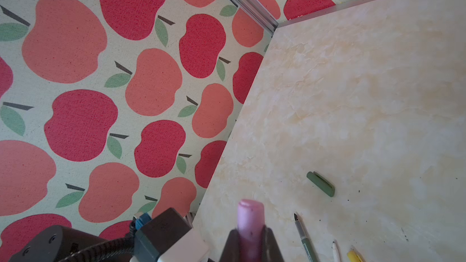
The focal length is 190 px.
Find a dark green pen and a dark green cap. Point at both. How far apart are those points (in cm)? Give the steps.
Dark green pen: pixel (312, 256), depth ≈ 30.7 cm
Dark green cap: pixel (320, 184), depth ≈ 33.3 cm
Gap in the image plane ≈ 10.6 cm
Depth gap = 33.3 - 30.7 = 2.6 cm
Total distance = √(gap in the image plane² + depth gap²) = √(10.6² + 2.6²) = 10.9 cm
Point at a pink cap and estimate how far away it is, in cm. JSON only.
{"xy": [250, 218], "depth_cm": 8.7}
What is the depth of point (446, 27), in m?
0.273
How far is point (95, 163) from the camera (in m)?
0.534
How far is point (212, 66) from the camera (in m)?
0.641
